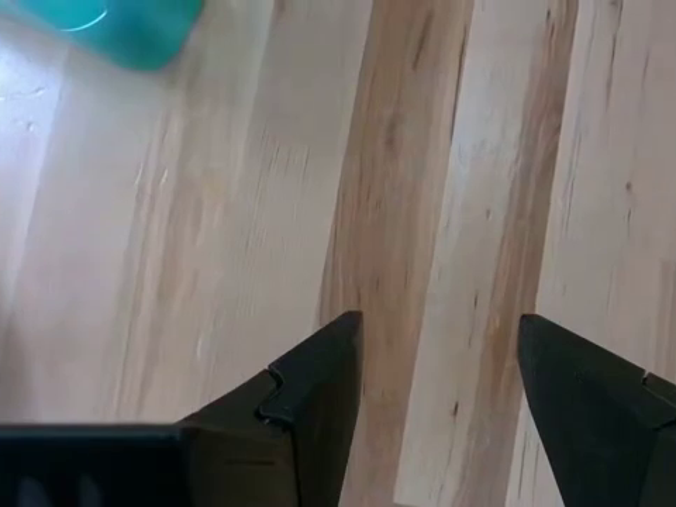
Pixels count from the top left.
tool-frame up/down offset to the small bottle @ <137, 30>:
up by 3 inches
the small bottle @ <137, 30> left/right of gripper:
left
range to the small bottle @ <137, 30>:
7 inches
